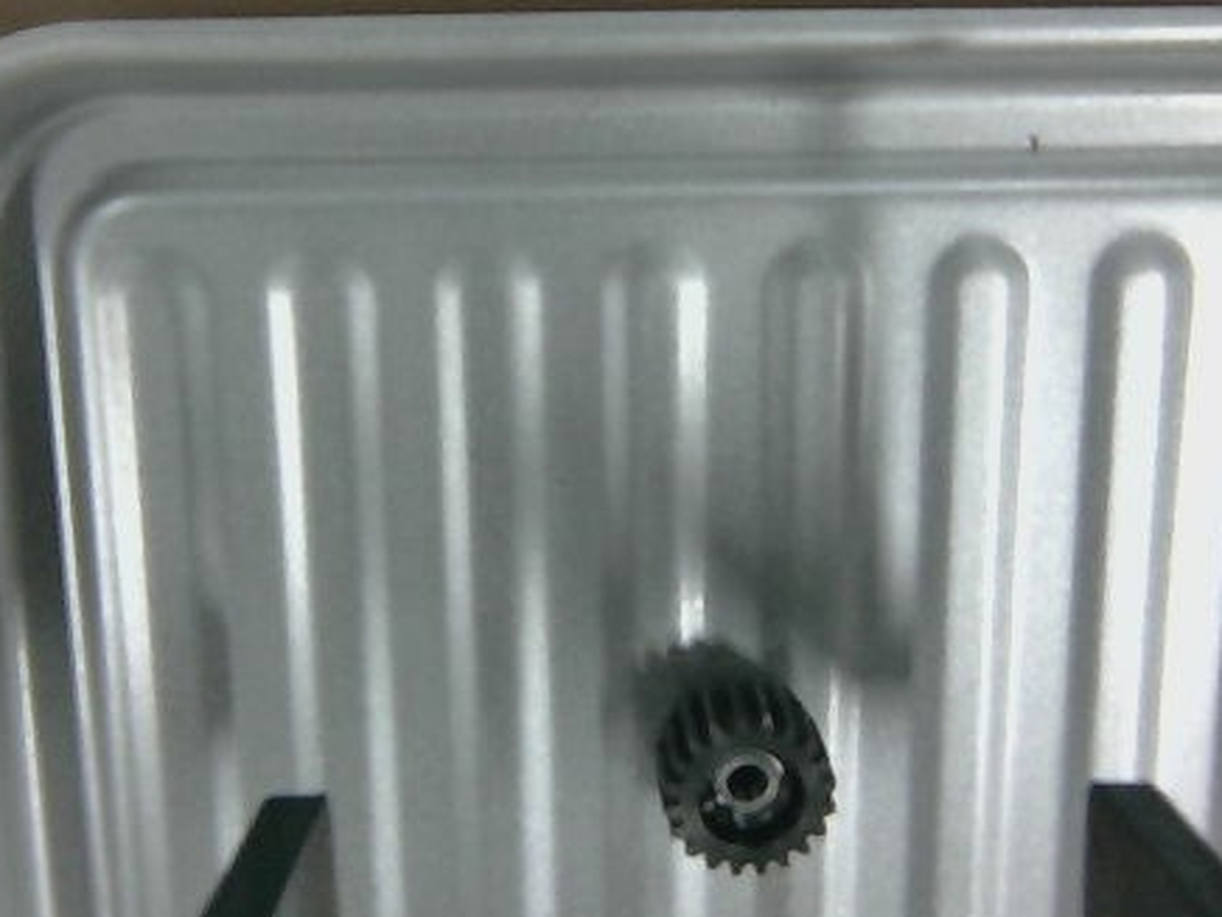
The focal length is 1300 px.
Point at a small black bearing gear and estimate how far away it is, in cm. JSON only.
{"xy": [746, 775], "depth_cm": 16.3}
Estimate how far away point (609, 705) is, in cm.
17.0
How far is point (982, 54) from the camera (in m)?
0.150
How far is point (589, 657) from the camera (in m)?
0.169
